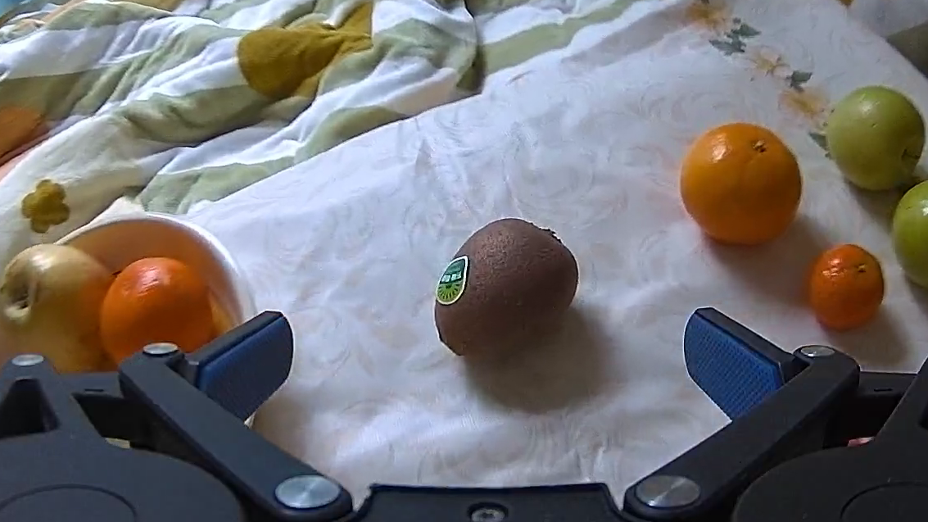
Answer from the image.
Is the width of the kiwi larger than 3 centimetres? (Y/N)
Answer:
Y
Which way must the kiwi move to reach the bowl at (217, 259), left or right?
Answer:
left
